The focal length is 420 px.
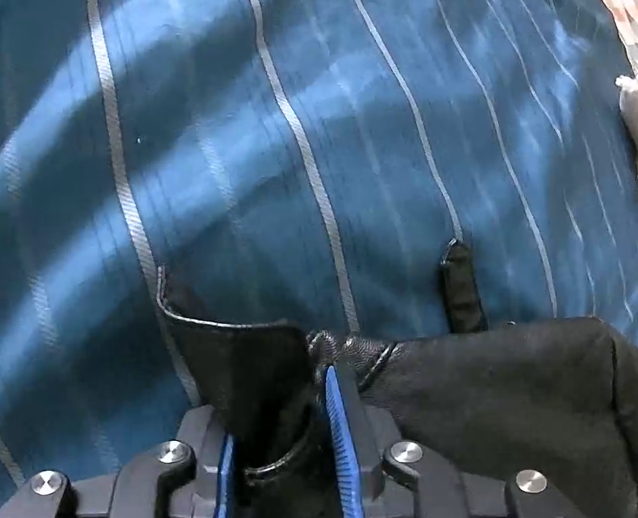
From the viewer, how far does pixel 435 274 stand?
0.174 metres

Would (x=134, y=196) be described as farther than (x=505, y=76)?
No

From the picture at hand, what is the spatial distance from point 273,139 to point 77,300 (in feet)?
0.270

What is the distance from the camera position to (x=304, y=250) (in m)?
0.141

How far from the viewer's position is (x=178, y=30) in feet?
0.409

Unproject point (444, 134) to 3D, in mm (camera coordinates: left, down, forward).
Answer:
(-60, -59, 186)

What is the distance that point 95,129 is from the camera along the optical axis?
0.108 m

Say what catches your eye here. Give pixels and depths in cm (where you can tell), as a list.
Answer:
- black leather-like garment (484,385)
- blue striped bedcover (213,109): 13.3 cm

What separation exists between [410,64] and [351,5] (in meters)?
0.040

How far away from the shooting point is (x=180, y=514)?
6.1 centimetres

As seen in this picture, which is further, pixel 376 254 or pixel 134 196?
pixel 376 254

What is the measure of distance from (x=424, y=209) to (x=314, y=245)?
0.057 meters

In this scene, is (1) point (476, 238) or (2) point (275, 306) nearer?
(2) point (275, 306)

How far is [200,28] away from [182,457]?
13.6cm

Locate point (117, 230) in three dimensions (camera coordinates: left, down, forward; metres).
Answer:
(0.057, -0.008, 0.109)

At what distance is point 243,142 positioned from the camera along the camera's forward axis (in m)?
0.133

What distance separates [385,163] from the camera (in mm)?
164

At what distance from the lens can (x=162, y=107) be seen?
4.79 inches
